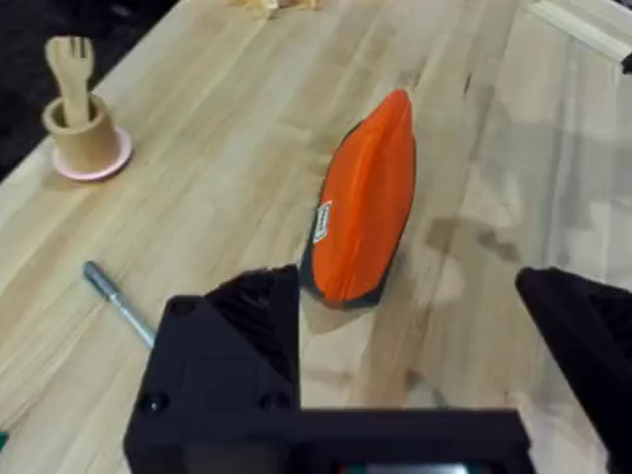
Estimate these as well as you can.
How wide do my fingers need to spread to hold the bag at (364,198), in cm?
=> 8.5
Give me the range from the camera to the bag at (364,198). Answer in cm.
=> 38.2
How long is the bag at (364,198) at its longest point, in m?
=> 0.221
